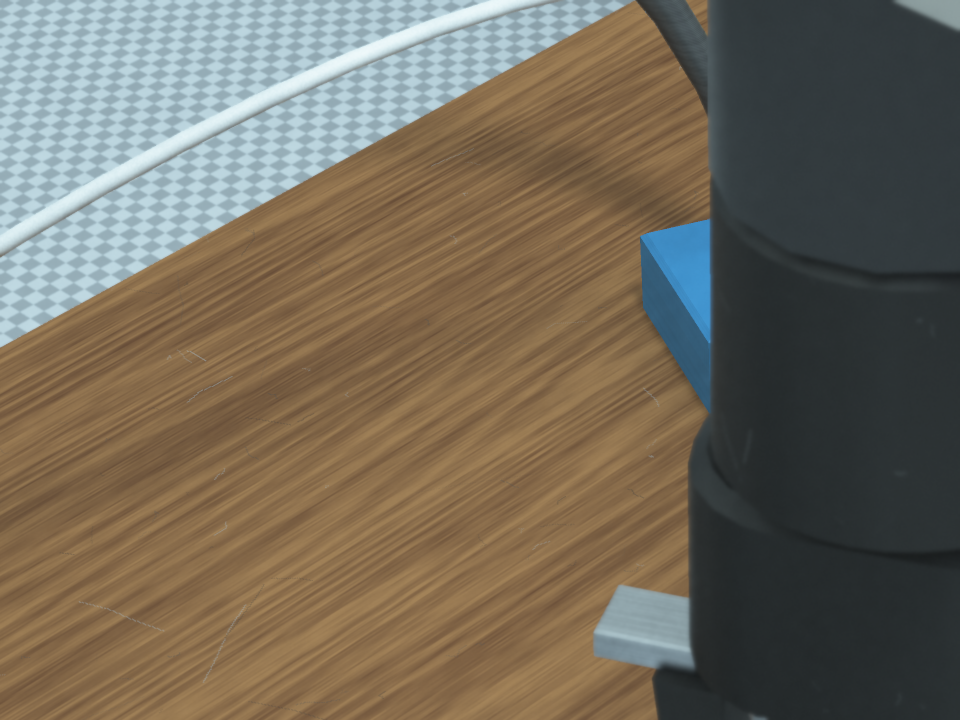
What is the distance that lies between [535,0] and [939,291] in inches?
22.92

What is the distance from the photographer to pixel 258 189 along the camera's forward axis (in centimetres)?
305.4

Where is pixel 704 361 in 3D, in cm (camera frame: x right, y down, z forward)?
(7.5, 0.1, 125.0)

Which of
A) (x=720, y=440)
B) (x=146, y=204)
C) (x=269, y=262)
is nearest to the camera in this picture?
(x=720, y=440)

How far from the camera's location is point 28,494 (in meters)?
1.25

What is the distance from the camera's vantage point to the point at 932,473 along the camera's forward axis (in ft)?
1.83

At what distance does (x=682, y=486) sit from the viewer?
123.0cm

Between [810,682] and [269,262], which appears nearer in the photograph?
[810,682]

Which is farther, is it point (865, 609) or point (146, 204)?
point (146, 204)

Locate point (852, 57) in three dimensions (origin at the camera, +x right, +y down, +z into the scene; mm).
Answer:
(52, -42, 519)

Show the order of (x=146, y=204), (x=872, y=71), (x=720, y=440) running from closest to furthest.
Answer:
(x=872, y=71)
(x=720, y=440)
(x=146, y=204)

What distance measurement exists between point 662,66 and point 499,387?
21.7 centimetres

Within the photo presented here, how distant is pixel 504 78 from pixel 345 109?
1.71 m

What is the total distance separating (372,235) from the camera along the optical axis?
53.70 inches

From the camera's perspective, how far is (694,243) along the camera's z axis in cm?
128.5

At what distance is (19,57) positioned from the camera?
3.25 meters

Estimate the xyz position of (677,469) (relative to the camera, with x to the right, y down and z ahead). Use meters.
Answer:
(0.066, 0.036, 1.238)

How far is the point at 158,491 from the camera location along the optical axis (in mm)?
1245

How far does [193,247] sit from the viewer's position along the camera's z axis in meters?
1.36

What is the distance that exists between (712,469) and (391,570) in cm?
61.9

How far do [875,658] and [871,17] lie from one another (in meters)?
0.12

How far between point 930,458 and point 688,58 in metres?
0.71
